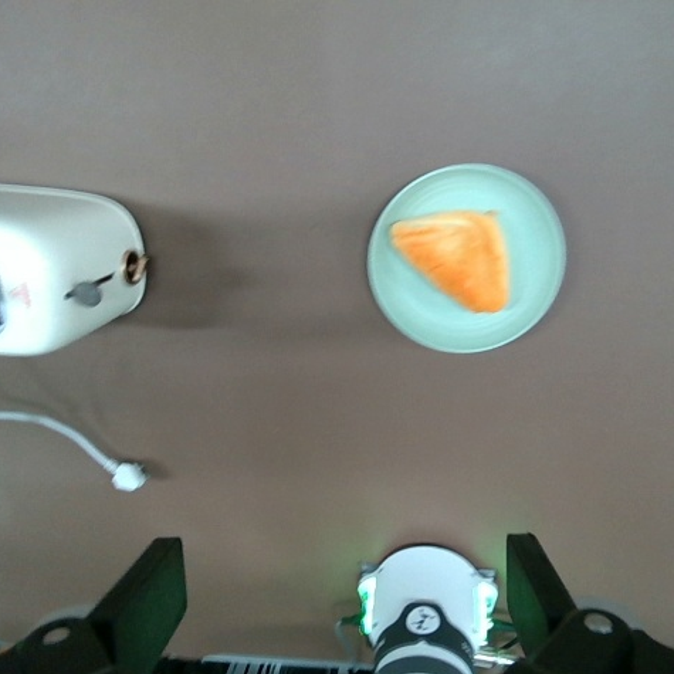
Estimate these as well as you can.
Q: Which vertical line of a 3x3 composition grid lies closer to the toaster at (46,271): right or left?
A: left
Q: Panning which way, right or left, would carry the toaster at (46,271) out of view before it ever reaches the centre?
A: right
